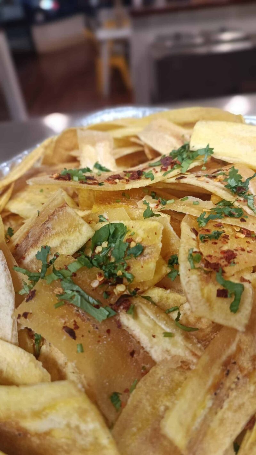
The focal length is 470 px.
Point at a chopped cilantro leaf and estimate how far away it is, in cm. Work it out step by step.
Location: (220, 212)
Endpoints: (196, 219), (241, 208)
Size in pixels = √((241 - 196)² + (219 - 208)²) = 46 px
Physical size ≈ 2.8 cm
Distance = focal length · physical size / size in pixels = 470 · 2.8 / 46 = 28.6 cm
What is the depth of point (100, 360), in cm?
24.4
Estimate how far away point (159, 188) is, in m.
0.332
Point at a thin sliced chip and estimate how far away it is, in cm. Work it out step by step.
Location: (116, 179)
Endpoints: (28, 182), (201, 163)
Size in pixels = √((201 - 28)² + (182 - 163)²) = 174 px
Physical size ≈ 12.0 cm
Distance = focal length · physical size / size in pixels = 470 · 12.0 / 174 = 32.4 cm
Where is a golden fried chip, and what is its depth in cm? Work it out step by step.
Location: (50, 232)
Endpoints: (13, 254), (78, 215)
Size in pixels = √((78 - 13)² + (254 - 215)²) = 76 px
Physical size ≈ 4.7 cm
Distance = focal length · physical size / size in pixels = 470 · 4.7 / 76 = 29.1 cm
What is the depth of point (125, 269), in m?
0.263
